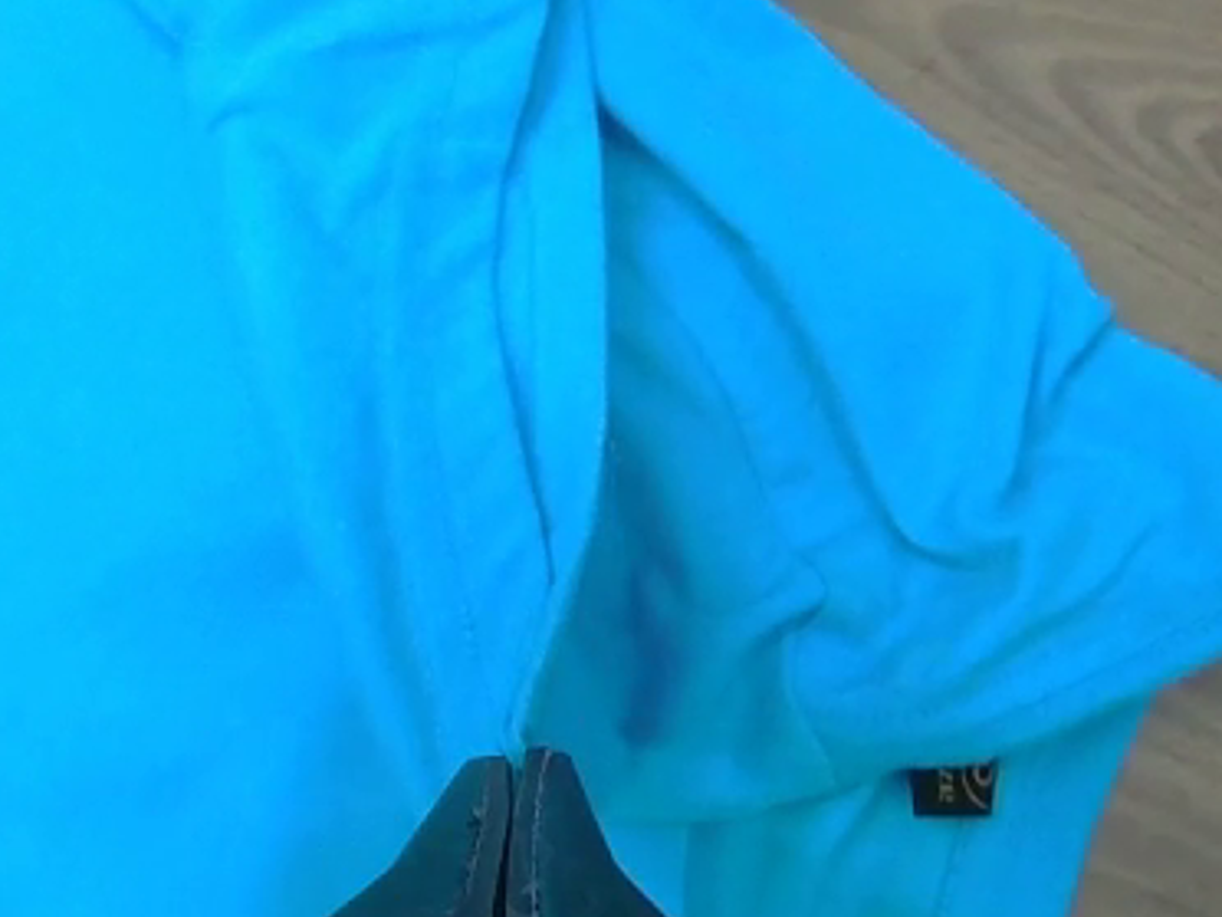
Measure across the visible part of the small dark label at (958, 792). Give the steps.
Actual span ≈ 1.5 cm
Edge pixels: (912, 799), (997, 788)
Span in pixels = √((997 - 912)² + (799 - 788)²) = 86 px
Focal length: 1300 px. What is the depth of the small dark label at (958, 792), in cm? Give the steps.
Depth = focal length · actual span / span in pixels = 1300 · 1.5 / 86 = 22.7 cm
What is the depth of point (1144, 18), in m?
0.23
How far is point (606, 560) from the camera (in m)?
0.22
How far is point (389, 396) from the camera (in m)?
0.22
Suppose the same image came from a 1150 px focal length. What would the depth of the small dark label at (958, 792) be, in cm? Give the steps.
Depth = focal length · actual span / span in pixels = 1150 · 1.5 / 86 = 20.1 cm
